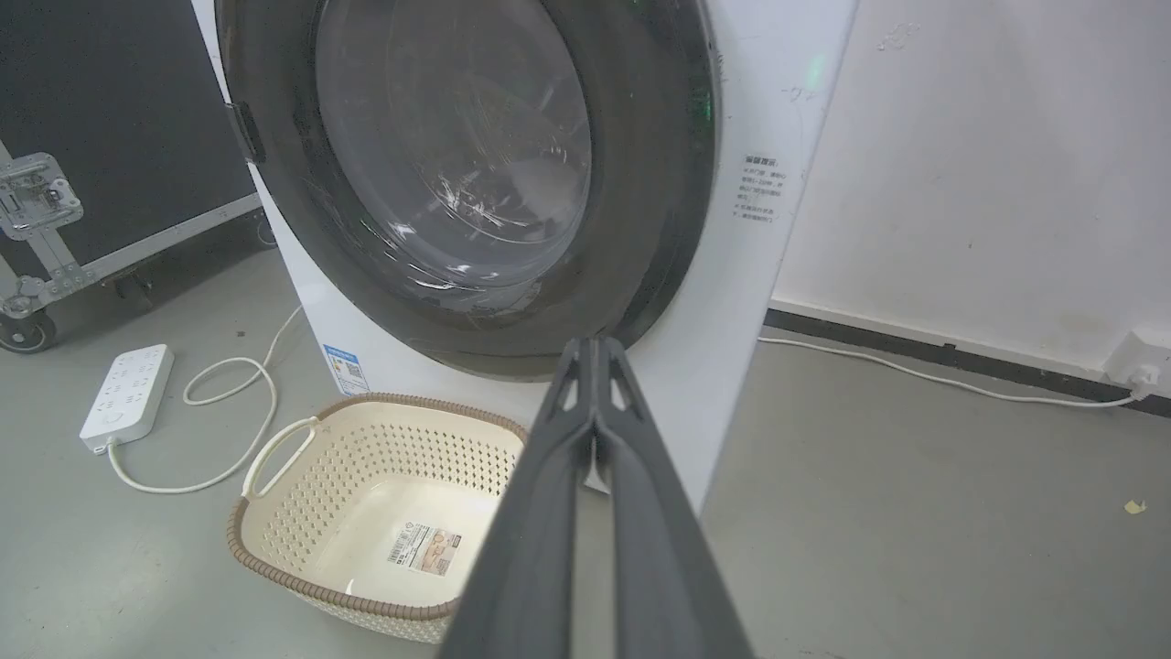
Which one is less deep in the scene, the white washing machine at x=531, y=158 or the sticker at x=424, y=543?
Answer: the white washing machine
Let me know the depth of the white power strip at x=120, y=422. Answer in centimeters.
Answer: 70.7 centimeters
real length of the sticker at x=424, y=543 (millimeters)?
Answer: 82 millimeters
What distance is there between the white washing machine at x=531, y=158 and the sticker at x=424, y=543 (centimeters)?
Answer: 49.5 centimeters
